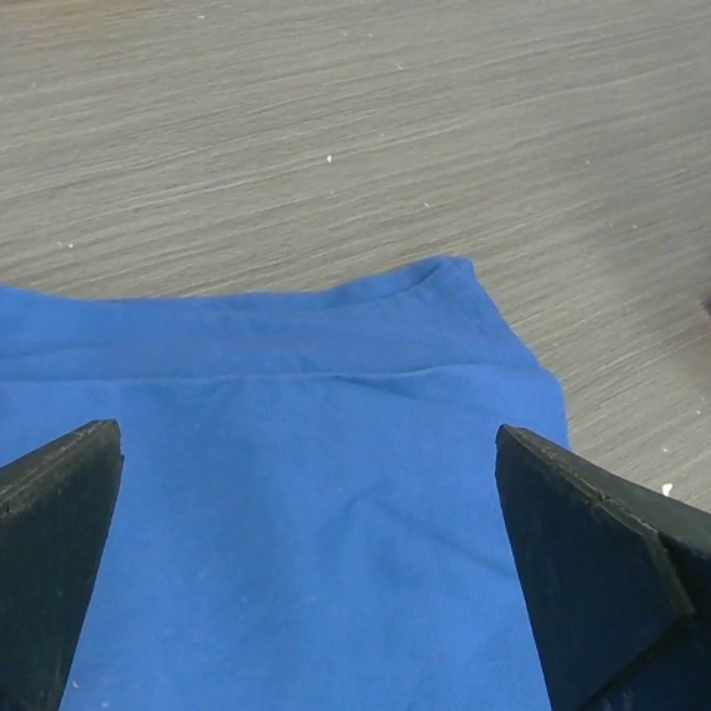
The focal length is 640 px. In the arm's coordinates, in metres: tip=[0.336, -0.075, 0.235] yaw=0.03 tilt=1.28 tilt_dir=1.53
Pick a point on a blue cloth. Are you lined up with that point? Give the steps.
Blue cloth: pixel (305, 588)
Spot straight below the gripper: (241, 525)
Error right in the image ~ 0.030 m
Error up in the image ~ -0.026 m
Image right, in the arm's axes = (cos(yaw), sin(yaw)) = (cos(0.03), sin(0.03)) = (1.000, 0.030)
Image up, in the arm's axes = (-sin(yaw), cos(yaw)) = (-0.030, 1.000)
Move = error right * image right + error up * image up = 0.030 * (1.000, 0.030) + (-0.026) * (-0.030, 1.000) = (0.031, -0.025) m
Target = tip + move = (0.336, -0.075) + (0.031, -0.025) = (0.367, -0.100) m
Distance to move = sqrt(0.031**2 + (-0.025)**2) = 0.040 m
Lined up (within 0.02 m)? 0.040 >= 0.02, so no
